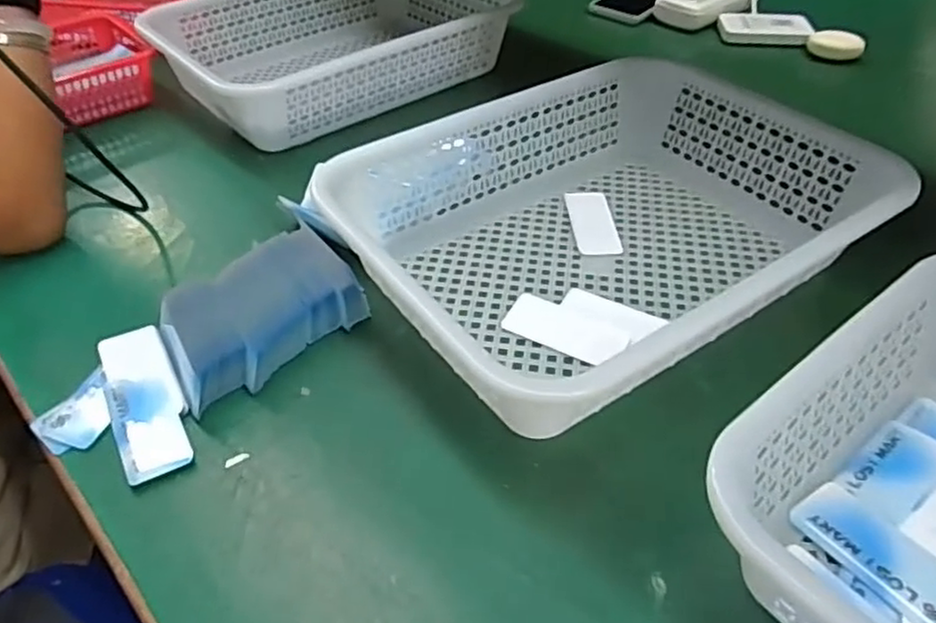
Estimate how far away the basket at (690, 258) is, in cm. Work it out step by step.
Edge pixels: (482, 404), (890, 150)
Real span ≈ 34.2 cm
Span in pixels = sqrt((890 - 482)^2 + (404 - 150)^2) = 481 px
Focal length ≈ 680 px
Distance = focal length * real span / span in pixels = 680 * 34.2 / 481 = 48.3 cm
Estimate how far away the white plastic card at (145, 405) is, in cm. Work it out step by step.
Edge pixels: (126, 332), (165, 475)
Real span ≈ 9.1 cm
Span in pixels = sqrt((165 - 126)^2 + (475 - 332)^2) = 148 px
Distance = focal length * real span / span in pixels = 680 * 9.1 / 148 = 41.8 cm
